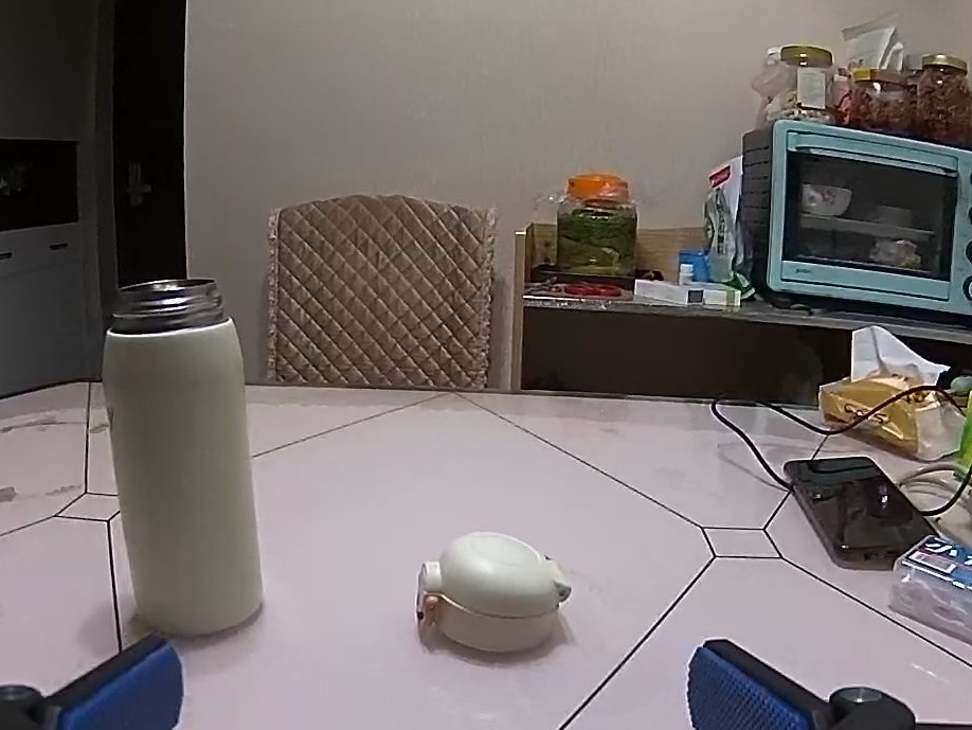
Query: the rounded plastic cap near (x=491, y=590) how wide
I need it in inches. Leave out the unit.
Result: 2.7
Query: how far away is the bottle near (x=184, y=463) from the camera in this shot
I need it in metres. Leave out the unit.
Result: 0.341
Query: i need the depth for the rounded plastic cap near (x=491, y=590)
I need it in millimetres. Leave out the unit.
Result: 352
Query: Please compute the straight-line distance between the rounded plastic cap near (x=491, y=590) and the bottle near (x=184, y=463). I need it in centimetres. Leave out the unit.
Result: 14.9
